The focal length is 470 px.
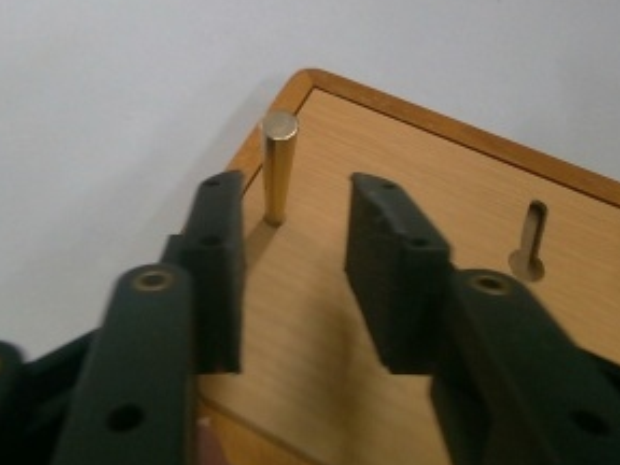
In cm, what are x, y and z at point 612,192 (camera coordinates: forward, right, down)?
(17.7, 10.7, -1.4)

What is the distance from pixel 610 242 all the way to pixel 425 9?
131 millimetres

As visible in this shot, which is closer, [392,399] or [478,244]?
[392,399]

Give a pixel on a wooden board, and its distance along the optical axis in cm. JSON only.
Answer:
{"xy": [478, 212], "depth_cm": 15.5}

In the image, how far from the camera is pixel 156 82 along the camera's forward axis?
161mm

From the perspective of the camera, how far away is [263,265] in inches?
4.87

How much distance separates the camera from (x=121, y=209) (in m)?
0.139

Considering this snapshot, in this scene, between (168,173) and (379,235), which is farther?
(168,173)

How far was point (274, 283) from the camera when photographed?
0.394 ft

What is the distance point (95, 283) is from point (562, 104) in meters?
0.215

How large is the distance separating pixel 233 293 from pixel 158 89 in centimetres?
11.1

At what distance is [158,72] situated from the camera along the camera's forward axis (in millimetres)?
163

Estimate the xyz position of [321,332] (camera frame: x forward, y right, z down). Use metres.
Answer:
(0.113, 0.003, 0.024)

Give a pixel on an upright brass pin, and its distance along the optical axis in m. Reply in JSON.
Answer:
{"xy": [278, 171], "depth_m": 0.107}

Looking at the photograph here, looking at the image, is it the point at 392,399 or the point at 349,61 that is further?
the point at 349,61

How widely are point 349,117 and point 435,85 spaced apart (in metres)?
0.055

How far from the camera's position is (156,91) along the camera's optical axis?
16.0cm

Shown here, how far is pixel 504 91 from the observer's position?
0.216m

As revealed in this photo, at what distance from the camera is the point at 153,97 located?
15.9 cm
